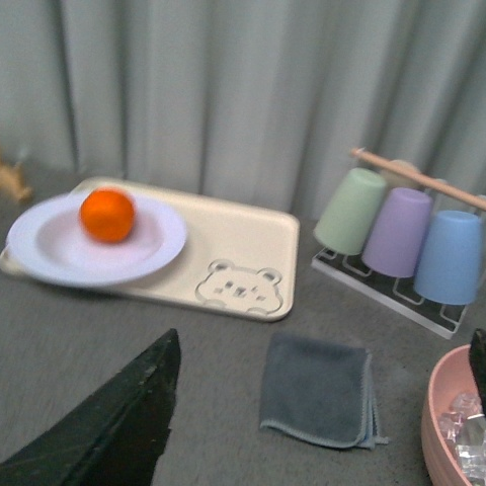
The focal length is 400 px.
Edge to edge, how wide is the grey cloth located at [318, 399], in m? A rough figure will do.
0.12 metres
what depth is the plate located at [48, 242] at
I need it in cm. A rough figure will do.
55 centimetres
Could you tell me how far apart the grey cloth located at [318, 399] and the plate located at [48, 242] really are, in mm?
415 millimetres
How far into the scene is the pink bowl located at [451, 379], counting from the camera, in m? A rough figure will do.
0.41 metres
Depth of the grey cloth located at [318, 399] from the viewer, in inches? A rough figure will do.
17 inches
